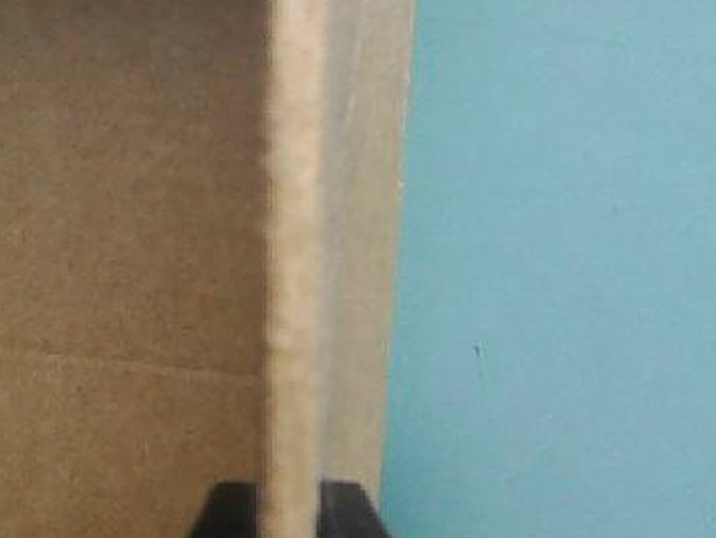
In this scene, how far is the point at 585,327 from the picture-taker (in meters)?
0.430

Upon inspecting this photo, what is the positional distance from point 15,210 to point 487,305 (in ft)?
0.979

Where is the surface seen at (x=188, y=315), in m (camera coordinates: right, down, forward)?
(-0.028, 0.008, 0.165)

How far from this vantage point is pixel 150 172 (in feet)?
0.528

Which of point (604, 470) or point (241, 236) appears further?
point (604, 470)

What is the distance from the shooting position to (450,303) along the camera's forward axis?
17.18 inches

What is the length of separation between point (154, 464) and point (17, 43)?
7.3 cm

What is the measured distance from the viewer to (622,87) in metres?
0.473

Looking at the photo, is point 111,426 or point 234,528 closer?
point 234,528

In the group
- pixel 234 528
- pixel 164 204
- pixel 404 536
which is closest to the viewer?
pixel 234 528

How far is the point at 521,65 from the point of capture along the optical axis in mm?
481

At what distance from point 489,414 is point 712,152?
0.514 feet

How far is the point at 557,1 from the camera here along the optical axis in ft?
1.619

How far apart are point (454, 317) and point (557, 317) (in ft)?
0.141

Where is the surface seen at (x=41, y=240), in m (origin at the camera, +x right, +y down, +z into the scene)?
(-0.052, -0.005, 0.160)

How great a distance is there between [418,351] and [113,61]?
28.6 cm

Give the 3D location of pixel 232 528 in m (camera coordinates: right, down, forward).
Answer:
(-0.013, 0.027, 0.103)

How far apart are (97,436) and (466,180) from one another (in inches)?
12.43

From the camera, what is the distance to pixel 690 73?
1.555 ft

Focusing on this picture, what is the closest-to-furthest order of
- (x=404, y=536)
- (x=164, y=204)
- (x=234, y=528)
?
(x=234, y=528) < (x=164, y=204) < (x=404, y=536)

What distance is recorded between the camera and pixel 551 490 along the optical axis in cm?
40.4

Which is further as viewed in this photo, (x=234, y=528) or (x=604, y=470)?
(x=604, y=470)

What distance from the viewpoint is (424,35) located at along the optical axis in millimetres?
491
